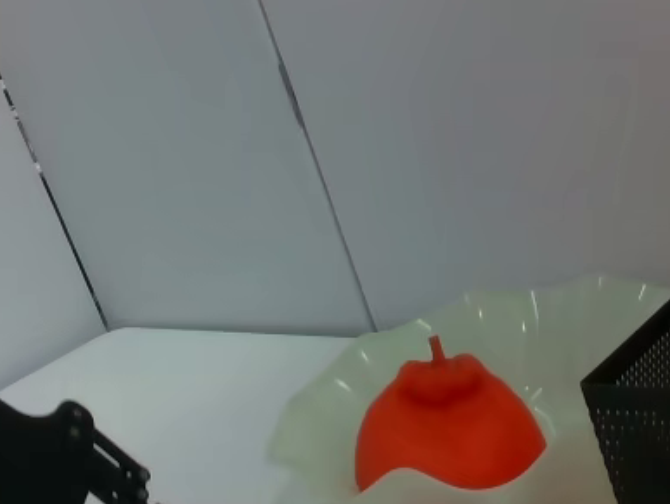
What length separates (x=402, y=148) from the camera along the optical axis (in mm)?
698

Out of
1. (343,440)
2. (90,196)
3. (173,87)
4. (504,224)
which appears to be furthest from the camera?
(90,196)

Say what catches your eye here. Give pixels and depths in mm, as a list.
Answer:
- orange (449,421): 480 mm
- pale green fruit plate (328,414): 561 mm

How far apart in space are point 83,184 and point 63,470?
0.624 meters

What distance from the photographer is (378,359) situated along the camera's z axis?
0.596 metres

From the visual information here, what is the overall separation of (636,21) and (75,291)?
68.8cm

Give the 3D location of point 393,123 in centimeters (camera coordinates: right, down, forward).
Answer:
(3.8, -8.4, 69.5)

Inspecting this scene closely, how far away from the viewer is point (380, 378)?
589 mm

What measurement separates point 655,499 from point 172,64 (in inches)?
23.02

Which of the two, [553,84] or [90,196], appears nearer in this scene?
[553,84]

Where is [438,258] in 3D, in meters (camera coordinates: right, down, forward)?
(0.070, 0.005, 0.719)

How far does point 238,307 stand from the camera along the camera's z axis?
2.989ft

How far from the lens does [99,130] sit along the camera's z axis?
94.2 centimetres

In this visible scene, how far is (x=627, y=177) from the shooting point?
0.598 meters

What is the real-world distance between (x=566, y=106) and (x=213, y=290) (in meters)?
0.416

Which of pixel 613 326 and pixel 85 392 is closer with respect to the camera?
pixel 613 326

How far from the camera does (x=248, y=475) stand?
625mm

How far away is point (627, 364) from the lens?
362mm
